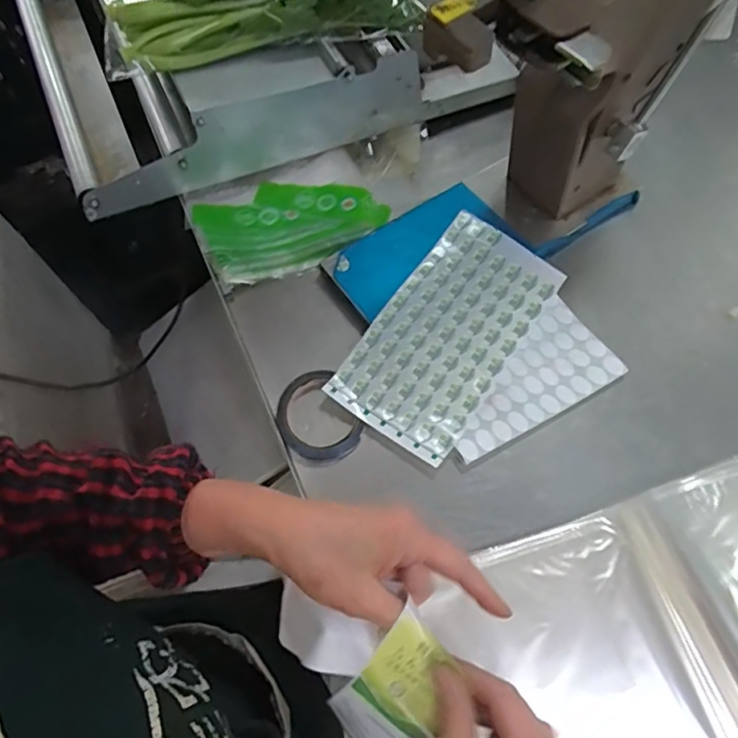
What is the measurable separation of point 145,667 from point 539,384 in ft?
1.422

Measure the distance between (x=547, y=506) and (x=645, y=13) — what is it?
434mm

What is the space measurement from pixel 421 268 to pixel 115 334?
88.9 cm

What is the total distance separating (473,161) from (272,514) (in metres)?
0.564

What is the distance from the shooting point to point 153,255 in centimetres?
114.5

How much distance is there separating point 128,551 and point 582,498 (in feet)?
1.327

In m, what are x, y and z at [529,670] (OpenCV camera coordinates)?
(0.132, 0.249, 0.465)

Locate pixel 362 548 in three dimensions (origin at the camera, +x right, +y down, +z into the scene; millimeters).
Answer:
(-4, 105, 331)

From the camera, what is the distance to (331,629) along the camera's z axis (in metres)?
0.339

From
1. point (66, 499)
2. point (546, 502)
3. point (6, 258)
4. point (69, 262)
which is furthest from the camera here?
point (69, 262)

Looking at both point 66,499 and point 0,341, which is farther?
point 0,341

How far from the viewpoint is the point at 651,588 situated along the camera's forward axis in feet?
1.566

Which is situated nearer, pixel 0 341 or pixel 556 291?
pixel 556 291

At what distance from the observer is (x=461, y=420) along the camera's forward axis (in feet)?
1.857

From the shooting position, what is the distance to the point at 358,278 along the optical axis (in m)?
0.619

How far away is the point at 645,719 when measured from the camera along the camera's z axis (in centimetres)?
43.8

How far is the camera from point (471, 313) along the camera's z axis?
1.995 ft

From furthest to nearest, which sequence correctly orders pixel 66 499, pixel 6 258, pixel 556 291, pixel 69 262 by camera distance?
pixel 69 262 > pixel 6 258 > pixel 556 291 > pixel 66 499

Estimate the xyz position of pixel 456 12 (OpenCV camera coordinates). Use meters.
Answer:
(0.066, -0.271, 0.428)

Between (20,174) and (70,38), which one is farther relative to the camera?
(20,174)

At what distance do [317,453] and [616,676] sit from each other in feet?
1.038

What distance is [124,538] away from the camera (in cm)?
33.5

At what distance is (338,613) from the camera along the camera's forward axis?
1.120ft
